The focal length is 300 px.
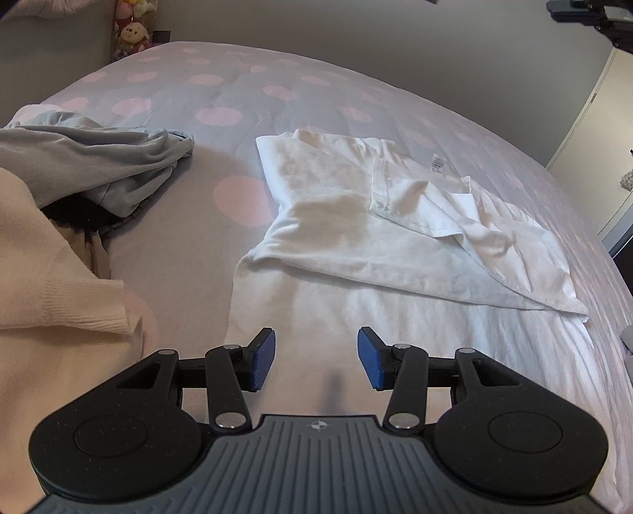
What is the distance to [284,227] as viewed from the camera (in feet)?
0.791

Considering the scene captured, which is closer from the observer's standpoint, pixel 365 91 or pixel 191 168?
pixel 191 168

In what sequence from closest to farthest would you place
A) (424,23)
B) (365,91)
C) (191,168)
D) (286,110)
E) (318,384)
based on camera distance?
(318,384), (191,168), (286,110), (365,91), (424,23)

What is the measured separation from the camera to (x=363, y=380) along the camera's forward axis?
0.637ft

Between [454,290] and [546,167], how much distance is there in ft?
8.114

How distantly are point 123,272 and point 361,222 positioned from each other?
222mm

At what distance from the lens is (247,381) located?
94 mm

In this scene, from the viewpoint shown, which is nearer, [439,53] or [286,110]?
[286,110]

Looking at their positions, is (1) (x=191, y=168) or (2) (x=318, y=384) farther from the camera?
(1) (x=191, y=168)

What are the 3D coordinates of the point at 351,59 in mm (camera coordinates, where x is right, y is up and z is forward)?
(185, 1167, 1385)

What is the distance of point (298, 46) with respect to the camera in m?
1.332

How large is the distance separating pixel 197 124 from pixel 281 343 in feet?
1.019

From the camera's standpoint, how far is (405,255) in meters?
0.284

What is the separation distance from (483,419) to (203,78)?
638mm

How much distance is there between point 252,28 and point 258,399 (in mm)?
1806

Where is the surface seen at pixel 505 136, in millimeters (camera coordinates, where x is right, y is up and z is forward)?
(1324, 910, 1655)

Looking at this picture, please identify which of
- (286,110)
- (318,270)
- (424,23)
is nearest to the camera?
(318,270)

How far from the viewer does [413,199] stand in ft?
1.156

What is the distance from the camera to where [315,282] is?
23.3 centimetres

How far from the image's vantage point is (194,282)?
7.95 inches

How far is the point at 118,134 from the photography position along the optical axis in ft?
0.633

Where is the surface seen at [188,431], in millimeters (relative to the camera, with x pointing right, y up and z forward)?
(-28, -36, 52)

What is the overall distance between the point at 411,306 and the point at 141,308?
21.4 cm
